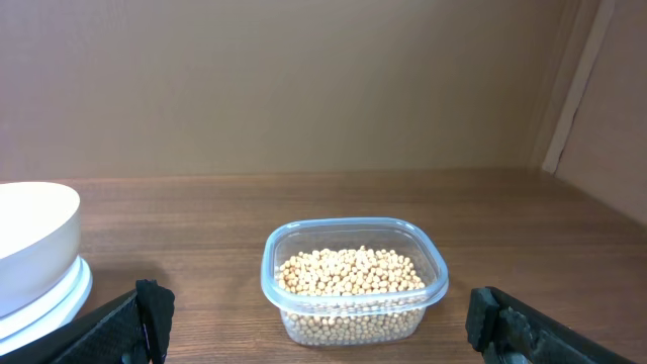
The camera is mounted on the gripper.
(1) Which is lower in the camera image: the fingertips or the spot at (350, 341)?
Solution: the spot at (350, 341)
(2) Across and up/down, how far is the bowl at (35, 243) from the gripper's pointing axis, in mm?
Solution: left 227 mm; down 80 mm
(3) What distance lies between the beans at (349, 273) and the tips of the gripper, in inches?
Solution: approximately 9.0 in
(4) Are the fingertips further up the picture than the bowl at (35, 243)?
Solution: no
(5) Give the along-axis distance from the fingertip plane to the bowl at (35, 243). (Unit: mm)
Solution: approximately 140 mm
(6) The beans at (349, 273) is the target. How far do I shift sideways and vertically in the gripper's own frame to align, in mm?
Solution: right 27 mm; down 140 mm
